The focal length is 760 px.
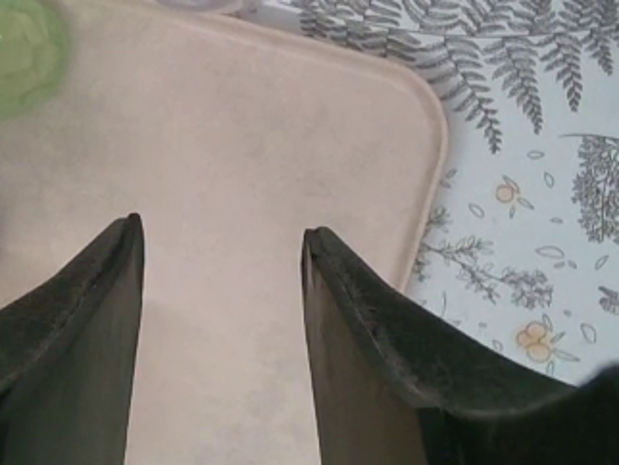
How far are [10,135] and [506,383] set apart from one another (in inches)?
13.58

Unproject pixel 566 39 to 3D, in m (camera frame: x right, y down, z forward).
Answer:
(0.111, -0.084, 0.332)

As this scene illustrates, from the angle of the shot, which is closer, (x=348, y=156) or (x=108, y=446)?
(x=108, y=446)

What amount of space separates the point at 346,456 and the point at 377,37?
0.896 feet

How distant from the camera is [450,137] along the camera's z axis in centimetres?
34.5

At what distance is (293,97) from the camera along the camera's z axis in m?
0.348

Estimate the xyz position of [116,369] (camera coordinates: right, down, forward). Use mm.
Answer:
(-29, 20, 114)

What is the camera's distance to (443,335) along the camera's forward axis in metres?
0.094

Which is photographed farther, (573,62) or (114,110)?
(114,110)

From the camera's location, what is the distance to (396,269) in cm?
35.4

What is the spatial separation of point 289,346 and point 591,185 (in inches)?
6.04

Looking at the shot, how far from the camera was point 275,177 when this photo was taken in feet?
1.165

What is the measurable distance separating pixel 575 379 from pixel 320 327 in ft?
0.868

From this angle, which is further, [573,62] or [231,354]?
[231,354]

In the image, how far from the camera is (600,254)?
345 mm

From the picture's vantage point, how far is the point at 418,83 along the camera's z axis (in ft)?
1.106

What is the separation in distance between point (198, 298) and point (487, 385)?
0.302 meters

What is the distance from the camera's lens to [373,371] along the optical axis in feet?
0.264

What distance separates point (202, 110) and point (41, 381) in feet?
0.963

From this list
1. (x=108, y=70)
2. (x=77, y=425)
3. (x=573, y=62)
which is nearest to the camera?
(x=77, y=425)

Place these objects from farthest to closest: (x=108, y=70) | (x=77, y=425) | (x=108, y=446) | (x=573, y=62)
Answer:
(x=108, y=70), (x=573, y=62), (x=108, y=446), (x=77, y=425)

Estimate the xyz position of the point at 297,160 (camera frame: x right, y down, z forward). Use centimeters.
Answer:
(-0.6, -3.4, 35.3)

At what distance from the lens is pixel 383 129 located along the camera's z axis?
0.345 meters
